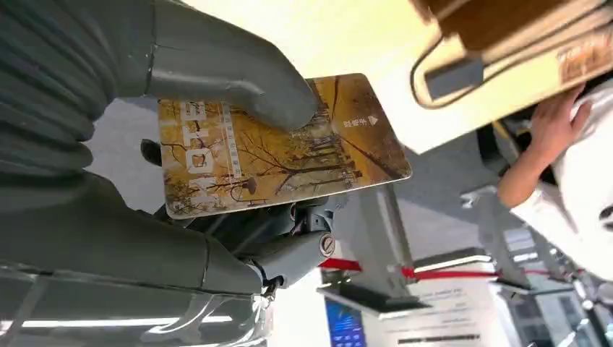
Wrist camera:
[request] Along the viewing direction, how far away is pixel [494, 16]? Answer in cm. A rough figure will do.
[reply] 19 centimeters
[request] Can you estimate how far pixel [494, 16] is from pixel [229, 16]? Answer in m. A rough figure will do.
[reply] 0.22 meters
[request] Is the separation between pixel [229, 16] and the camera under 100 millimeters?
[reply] No
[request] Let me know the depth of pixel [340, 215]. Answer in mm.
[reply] 1516 millimeters
